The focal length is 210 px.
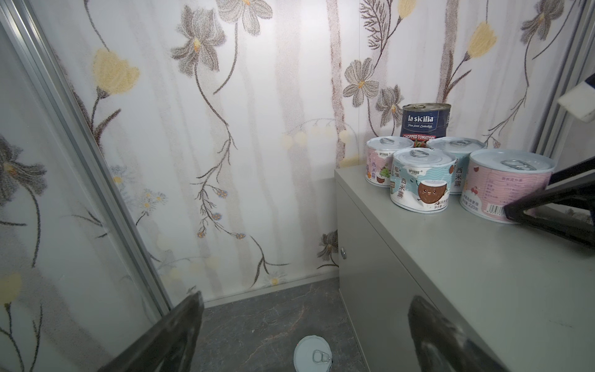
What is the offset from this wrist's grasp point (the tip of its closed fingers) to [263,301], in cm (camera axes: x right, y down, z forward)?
(-11.5, 26.0, 49.0)

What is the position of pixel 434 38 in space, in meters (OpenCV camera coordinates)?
(0.313, -0.329, 0.502)

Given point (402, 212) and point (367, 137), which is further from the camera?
point (367, 137)

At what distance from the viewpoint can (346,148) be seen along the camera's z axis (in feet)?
1.838

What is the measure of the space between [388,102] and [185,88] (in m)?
0.478

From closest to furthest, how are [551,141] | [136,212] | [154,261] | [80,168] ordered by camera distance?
[80,168]
[136,212]
[154,261]
[551,141]

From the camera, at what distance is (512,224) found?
23.9 centimetres

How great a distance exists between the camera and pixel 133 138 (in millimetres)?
443

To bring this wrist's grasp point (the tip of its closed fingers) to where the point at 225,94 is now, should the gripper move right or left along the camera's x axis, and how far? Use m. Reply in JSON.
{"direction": "left", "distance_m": 0.172}

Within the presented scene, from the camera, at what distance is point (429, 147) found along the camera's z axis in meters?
0.316

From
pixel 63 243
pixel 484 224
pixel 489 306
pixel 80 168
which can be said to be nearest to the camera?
pixel 489 306

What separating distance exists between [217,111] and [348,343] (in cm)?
57.1

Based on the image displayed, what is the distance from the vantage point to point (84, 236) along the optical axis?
0.406m

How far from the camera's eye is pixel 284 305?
0.570m

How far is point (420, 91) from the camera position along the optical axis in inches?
21.41

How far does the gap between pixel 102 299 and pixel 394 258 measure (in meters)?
0.570

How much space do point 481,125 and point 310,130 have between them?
1.700 feet

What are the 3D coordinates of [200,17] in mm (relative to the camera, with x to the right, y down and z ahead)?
(-202, -299, 399)

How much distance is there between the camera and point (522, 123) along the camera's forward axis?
63.5 centimetres

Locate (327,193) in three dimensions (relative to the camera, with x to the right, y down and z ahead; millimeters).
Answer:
(67, 26, 594)

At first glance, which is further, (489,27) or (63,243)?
(489,27)

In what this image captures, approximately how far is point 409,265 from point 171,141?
0.503 meters

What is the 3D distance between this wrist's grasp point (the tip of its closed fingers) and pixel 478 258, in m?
0.201

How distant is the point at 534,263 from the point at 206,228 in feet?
1.956

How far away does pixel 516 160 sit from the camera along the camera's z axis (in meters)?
0.247

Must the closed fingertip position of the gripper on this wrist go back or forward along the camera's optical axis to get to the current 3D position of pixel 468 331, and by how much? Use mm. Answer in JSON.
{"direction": "forward", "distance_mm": 57}

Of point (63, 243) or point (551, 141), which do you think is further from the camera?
point (551, 141)
